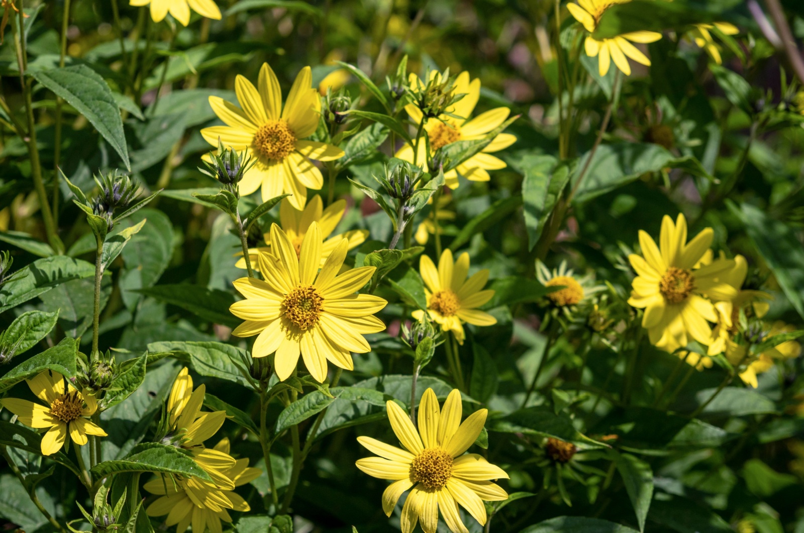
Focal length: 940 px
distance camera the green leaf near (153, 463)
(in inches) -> 16.8
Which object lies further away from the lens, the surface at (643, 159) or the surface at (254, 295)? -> surface at (643, 159)
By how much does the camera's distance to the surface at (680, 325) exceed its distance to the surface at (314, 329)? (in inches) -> 3.6
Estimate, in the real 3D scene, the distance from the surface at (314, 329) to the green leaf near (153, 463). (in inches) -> 3.9
